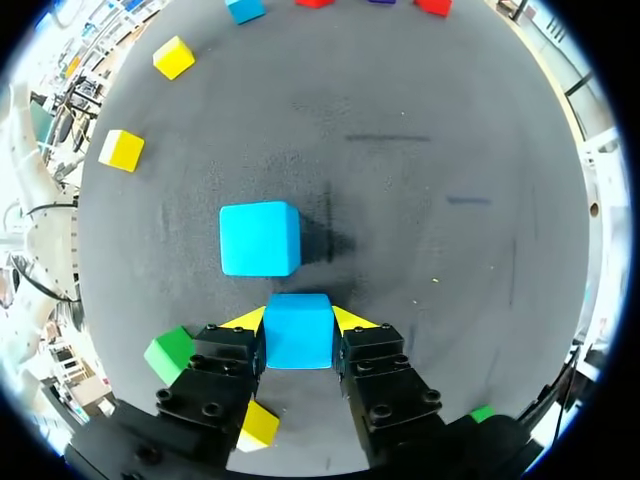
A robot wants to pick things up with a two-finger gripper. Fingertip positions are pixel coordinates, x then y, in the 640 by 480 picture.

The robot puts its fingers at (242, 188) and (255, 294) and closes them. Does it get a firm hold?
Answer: Yes

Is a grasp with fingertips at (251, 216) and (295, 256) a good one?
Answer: No

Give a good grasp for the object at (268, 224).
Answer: [[228, 194], [324, 282]]

